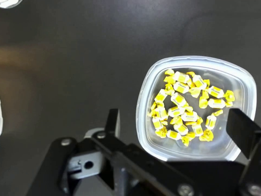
Let me know the depth of the candy located at (190,116). Give it in cm. A rough figure will do. Answer in a sentence.
=> The candy located at (190,116) sits about 33 cm away.
Let me know the depth of the spot at pixel (135,41). Give it in cm. A rough figure will do. Answer in a sentence.
=> The spot at pixel (135,41) sits about 34 cm away.
Let me know the depth of the spot at pixel (37,181). Give it in cm. A rough figure will do. Answer in a sentence.
=> The spot at pixel (37,181) sits about 8 cm away.
Let me know the depth of the spot at pixel (66,74). Give it in cm. A rough figure will do. Answer in a sentence.
=> The spot at pixel (66,74) sits about 38 cm away.
Let me know the depth of the spot at pixel (9,93). Give it in cm. A rough figure will do. Answer in a sentence.
=> The spot at pixel (9,93) sits about 40 cm away.
